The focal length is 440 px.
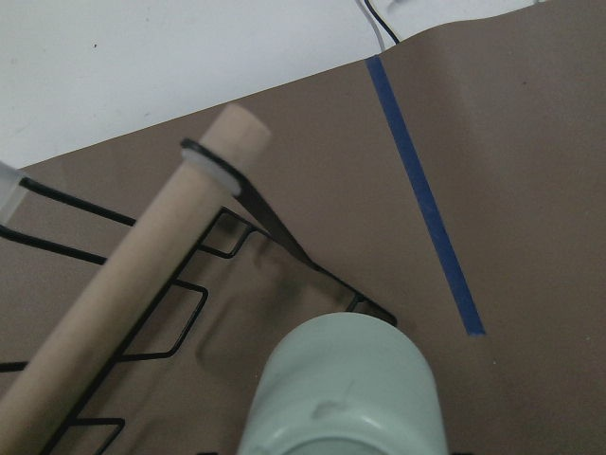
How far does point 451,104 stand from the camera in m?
0.29

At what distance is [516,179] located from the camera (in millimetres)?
276

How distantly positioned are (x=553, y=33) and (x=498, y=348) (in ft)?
0.70

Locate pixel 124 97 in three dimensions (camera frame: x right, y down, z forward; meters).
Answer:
(-0.181, -0.134, 0.444)

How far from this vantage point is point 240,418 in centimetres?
26.0

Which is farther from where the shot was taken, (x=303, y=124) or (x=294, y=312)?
(x=303, y=124)

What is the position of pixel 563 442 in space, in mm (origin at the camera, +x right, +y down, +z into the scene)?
(143, 117, 241)

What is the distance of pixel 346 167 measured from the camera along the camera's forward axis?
0.953 ft

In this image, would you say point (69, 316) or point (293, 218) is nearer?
point (69, 316)

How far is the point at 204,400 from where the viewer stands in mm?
265

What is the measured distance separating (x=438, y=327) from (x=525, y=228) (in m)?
0.08

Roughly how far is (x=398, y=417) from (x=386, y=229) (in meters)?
0.16

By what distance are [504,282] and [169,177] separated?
0.742 feet

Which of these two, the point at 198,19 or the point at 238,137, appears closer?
the point at 238,137

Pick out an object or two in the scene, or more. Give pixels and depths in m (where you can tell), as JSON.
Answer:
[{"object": "rack", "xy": [284, 236]}, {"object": "wooden dowel", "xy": [122, 294], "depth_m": 0.100}, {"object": "green cup", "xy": [342, 388], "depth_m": 0.133}]

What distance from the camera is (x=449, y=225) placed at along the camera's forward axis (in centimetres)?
27.5

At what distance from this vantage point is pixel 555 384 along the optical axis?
9.77 inches

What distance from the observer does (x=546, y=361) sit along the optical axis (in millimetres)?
251
